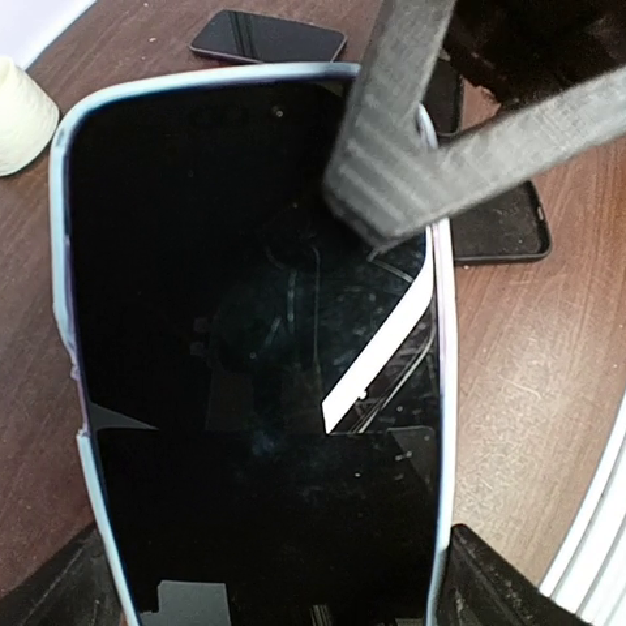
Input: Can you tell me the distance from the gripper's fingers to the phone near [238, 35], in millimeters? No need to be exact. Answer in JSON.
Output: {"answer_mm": 443}
